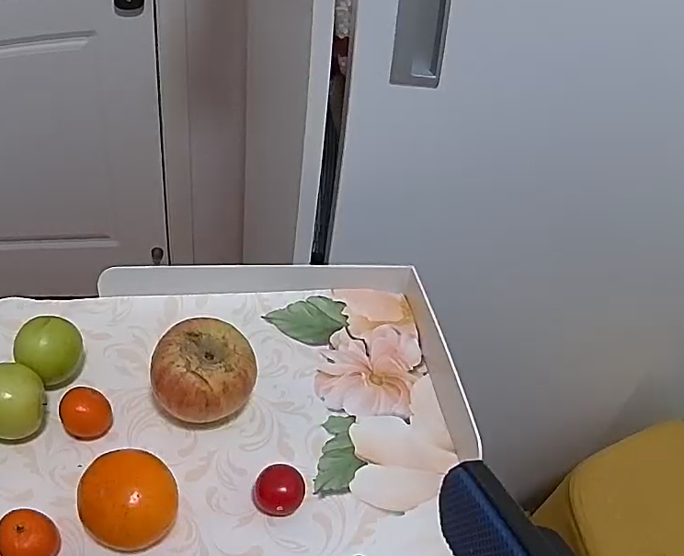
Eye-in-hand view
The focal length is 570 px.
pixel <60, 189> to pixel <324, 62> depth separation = 81.7 cm.
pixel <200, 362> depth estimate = 34.0 cm.
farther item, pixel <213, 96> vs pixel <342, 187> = Pixel <213, 96>.
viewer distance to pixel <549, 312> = 68.1 cm.
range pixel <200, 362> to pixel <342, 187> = 23.4 cm.
